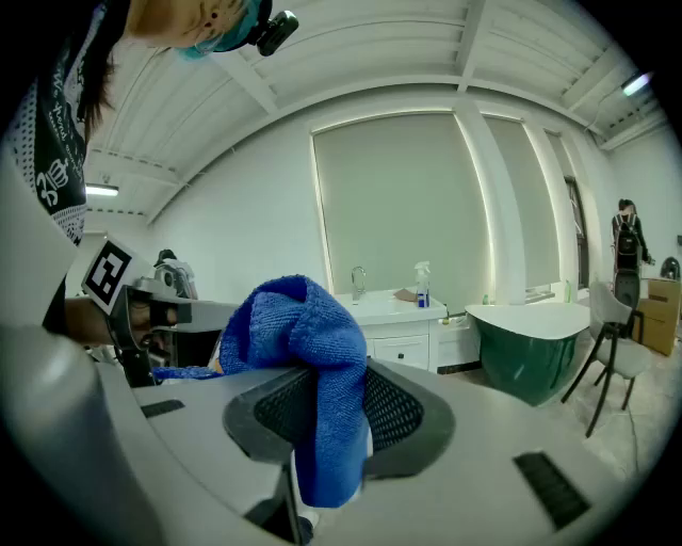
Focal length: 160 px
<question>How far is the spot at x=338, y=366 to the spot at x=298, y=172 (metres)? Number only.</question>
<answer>1.77</answer>
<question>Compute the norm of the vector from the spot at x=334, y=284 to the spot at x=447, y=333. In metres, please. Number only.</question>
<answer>1.09</answer>
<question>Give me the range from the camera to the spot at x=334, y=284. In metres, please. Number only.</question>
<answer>1.53</answer>
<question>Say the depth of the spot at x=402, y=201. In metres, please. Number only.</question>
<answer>1.32</answer>
